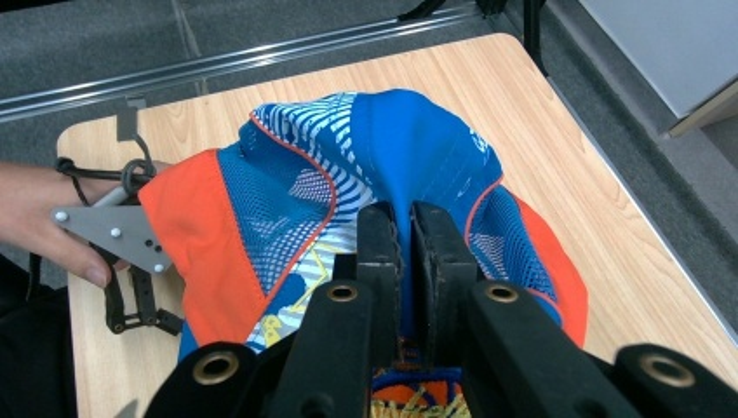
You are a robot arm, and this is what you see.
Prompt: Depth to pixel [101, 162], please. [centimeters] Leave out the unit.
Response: 40.7

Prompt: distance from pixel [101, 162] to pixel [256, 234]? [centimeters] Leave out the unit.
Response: 35.9

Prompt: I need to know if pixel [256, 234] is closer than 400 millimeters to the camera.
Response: yes

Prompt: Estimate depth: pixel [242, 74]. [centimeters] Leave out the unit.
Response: 125.2

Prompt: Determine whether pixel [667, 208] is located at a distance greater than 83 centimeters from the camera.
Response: yes

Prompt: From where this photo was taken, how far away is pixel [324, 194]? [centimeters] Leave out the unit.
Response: 14.2

